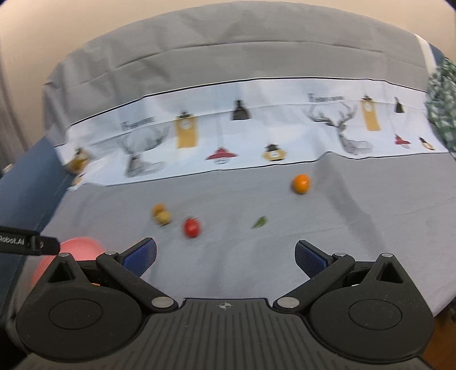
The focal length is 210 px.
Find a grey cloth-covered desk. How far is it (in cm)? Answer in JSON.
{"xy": [256, 264], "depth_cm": 31.2}
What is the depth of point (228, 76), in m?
0.57
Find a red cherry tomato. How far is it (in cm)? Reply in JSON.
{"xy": [191, 226], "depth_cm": 36.7}
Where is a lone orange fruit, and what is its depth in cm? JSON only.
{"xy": [301, 183], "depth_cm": 41.7}
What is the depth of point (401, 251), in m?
0.27
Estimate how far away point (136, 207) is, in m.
0.45
